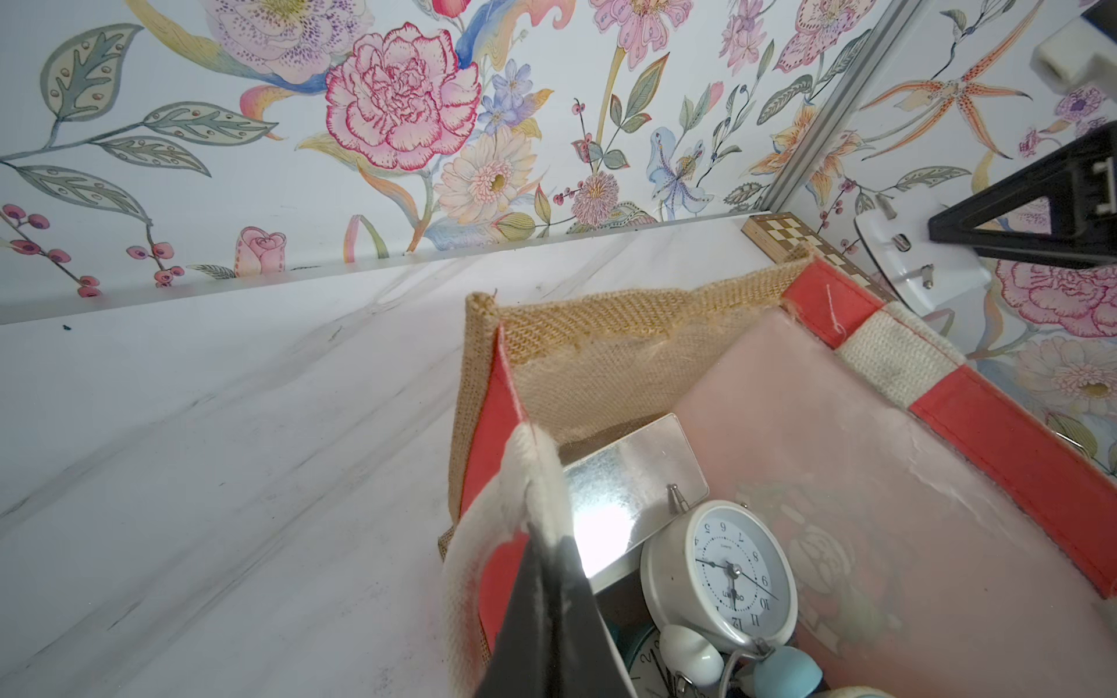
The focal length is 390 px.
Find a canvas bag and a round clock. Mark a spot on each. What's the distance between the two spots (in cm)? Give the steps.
Canvas bag: at (591, 364), depth ≈ 18.3 cm
Round clock: at (715, 570), depth ≈ 21.3 cm
Gap in the image plane ≈ 12.8 cm
Depth gap = 21.3 − 18.3 = 3.0 cm
Distance = √(gap in the image plane² + depth gap²) = √(12.8² + 3.0²) = 13.1 cm
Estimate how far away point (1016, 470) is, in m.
0.156
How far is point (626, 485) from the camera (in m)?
0.254
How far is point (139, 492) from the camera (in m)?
0.274
